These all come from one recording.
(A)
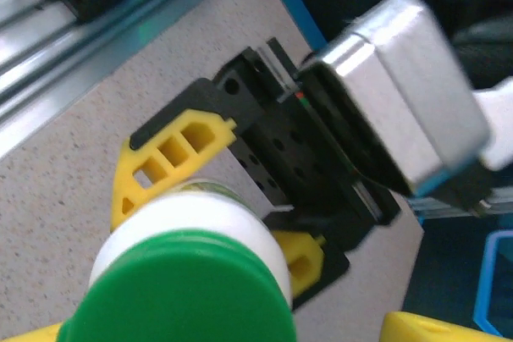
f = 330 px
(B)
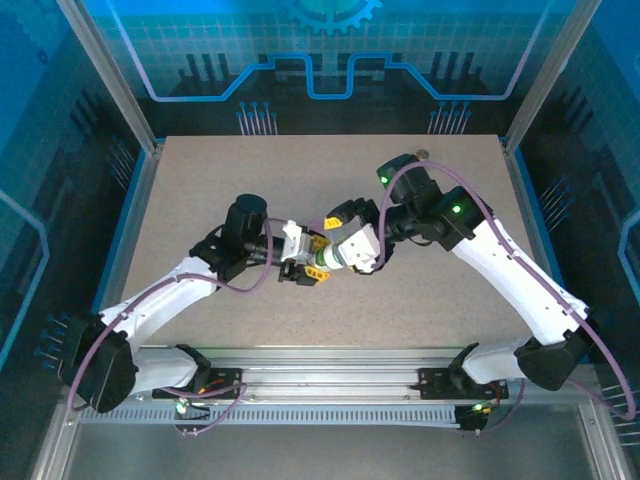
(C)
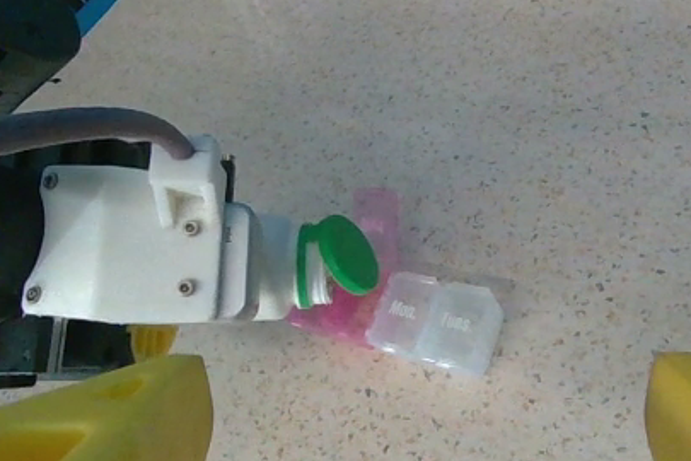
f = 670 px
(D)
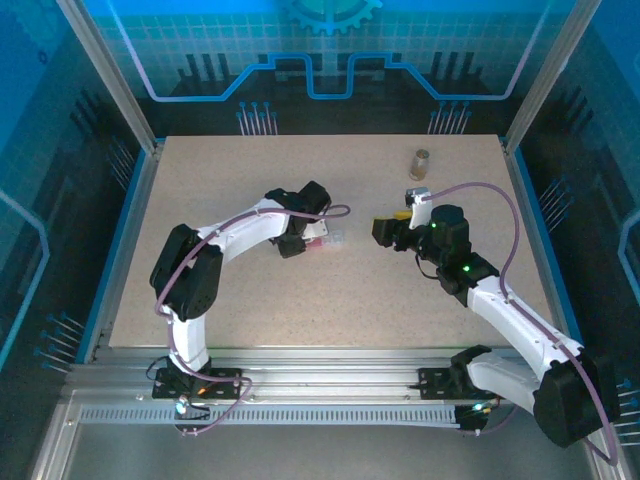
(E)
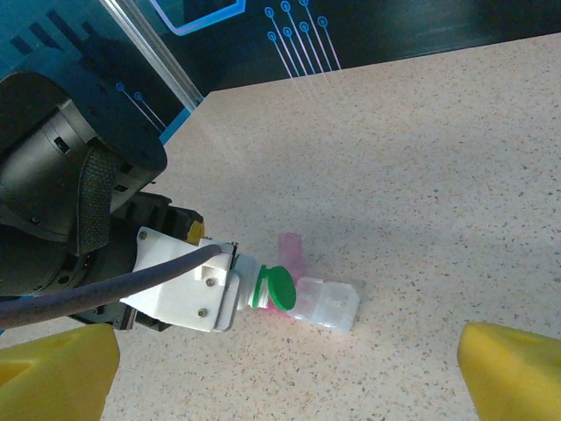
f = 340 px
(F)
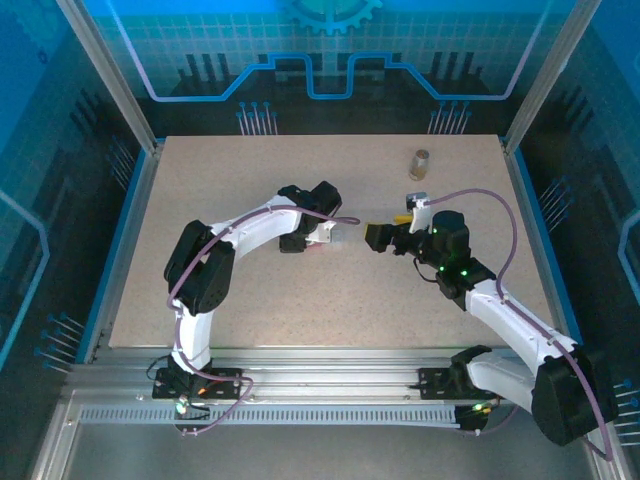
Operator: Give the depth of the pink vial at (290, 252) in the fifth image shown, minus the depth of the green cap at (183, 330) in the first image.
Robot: 30.5 cm
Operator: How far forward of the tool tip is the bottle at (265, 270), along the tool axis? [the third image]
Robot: Around 14.3 cm
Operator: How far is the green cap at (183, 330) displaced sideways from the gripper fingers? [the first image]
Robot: Left by 1.1 cm
